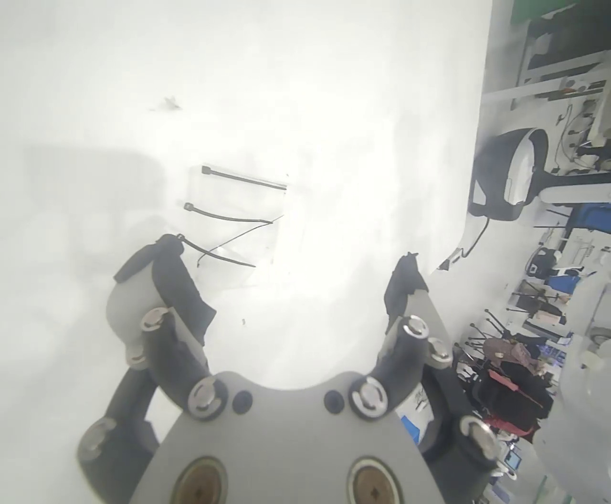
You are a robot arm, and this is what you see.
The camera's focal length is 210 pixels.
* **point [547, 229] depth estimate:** 389.4 cm
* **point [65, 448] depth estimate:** 17.9 cm
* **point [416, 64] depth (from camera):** 26.8 cm
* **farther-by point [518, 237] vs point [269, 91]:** 307.0 cm
